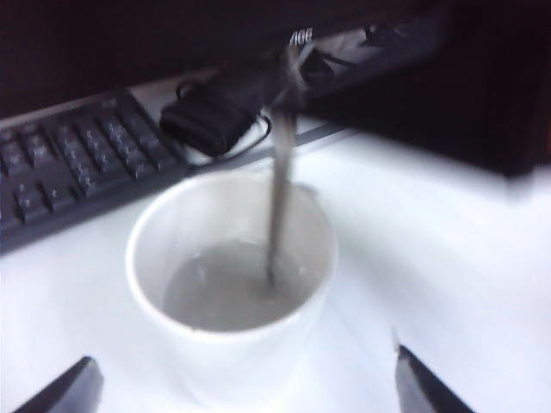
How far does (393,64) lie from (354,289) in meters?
0.198

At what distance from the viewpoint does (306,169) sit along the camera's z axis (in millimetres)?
366

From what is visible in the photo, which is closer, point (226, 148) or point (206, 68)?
point (206, 68)

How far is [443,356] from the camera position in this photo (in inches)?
10.08

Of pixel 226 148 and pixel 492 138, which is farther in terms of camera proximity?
pixel 226 148

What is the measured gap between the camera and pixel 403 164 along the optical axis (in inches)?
14.93

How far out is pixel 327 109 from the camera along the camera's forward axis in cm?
12.5

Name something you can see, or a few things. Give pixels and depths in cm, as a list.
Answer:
- handle [281,201]: 18.4 cm

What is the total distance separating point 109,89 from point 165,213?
0.168 meters

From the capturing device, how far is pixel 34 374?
0.233 m

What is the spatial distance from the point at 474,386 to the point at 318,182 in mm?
195

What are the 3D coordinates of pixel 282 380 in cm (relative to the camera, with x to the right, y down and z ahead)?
(0.0, 10.6, 23.9)

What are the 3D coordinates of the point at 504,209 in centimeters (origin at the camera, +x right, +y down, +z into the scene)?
(19.5, 0.2, 34.7)

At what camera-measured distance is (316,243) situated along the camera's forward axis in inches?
6.97

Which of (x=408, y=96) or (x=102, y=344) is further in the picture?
(x=102, y=344)

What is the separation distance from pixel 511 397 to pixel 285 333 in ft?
0.606

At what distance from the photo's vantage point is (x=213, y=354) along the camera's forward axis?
0.469ft

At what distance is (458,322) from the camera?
0.273m
